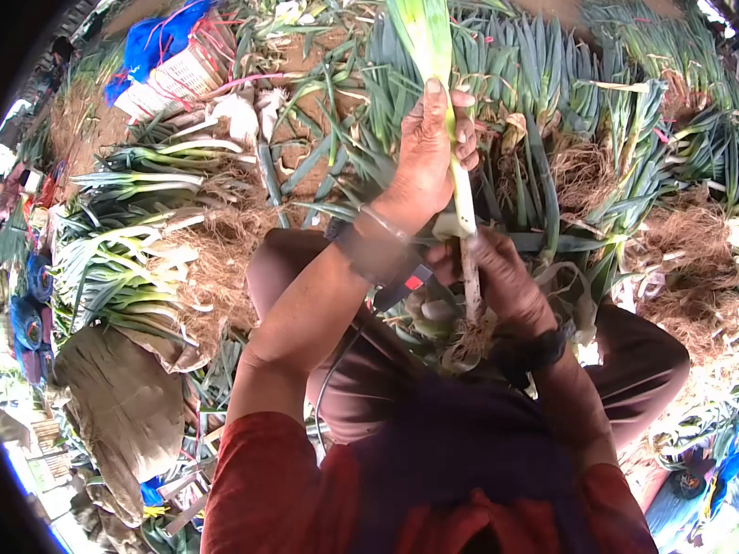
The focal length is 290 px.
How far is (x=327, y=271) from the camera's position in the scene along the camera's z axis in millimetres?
261

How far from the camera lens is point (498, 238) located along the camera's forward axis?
30.4cm

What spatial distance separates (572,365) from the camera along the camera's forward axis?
0.879 ft

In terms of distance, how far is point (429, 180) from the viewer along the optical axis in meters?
0.238

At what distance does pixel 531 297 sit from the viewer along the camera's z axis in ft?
0.918

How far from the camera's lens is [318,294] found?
0.261 m

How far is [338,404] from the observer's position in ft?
1.126

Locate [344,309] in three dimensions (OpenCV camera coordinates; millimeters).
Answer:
(-24, 31, 272)

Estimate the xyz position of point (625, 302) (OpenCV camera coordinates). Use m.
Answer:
(0.879, 0.088, 0.681)

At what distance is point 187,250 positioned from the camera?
2.062ft

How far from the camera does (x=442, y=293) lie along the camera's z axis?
1.849 ft

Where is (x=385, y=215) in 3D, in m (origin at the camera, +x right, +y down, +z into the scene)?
(0.013, -0.054, 0.246)
